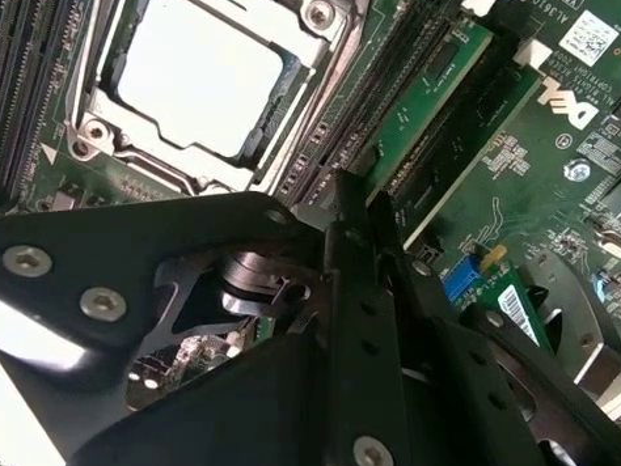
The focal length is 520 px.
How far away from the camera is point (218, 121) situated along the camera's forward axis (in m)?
0.17

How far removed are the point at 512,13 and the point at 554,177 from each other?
0.06 metres

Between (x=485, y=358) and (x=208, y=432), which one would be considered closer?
(x=208, y=432)

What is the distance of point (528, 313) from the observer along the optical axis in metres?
0.15

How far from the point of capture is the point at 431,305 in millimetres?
115

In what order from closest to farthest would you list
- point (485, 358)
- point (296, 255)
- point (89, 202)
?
point (485, 358)
point (296, 255)
point (89, 202)

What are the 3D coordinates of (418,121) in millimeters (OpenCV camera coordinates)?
(31, -32, 149)

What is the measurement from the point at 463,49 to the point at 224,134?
0.253ft

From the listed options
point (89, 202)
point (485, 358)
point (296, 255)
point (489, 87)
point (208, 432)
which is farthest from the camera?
point (89, 202)

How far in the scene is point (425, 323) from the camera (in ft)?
0.35

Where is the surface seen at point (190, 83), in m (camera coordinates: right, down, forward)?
(-0.037, -0.046, 0.161)

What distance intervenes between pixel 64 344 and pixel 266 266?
50 mm

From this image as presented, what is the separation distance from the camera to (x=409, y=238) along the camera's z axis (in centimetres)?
15.4

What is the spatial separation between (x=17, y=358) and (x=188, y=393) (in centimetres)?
2.4

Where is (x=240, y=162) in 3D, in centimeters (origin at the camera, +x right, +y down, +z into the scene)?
(-2.3, -2.3, 17.4)

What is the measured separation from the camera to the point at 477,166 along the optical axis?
0.17 meters

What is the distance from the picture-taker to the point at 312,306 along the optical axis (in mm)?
106

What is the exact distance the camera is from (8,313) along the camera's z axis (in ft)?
0.23

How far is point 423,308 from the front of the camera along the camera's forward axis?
0.11 m

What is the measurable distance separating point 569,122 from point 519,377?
9.2cm

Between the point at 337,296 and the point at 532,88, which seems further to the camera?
the point at 532,88

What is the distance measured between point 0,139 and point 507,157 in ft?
0.58
